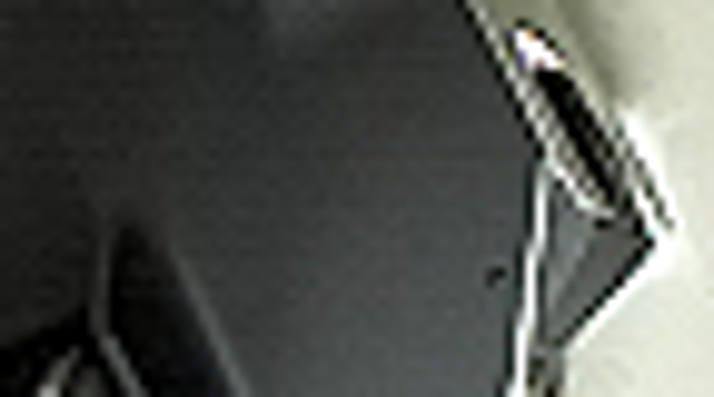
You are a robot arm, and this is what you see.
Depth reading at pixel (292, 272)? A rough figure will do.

~45 cm

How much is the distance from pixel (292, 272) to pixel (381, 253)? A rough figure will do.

~5 cm

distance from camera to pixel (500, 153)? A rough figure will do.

~41 cm

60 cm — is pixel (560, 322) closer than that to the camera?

Yes

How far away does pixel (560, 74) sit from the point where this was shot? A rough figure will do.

~46 cm

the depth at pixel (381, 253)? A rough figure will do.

~43 cm

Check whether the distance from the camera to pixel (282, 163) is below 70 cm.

Yes

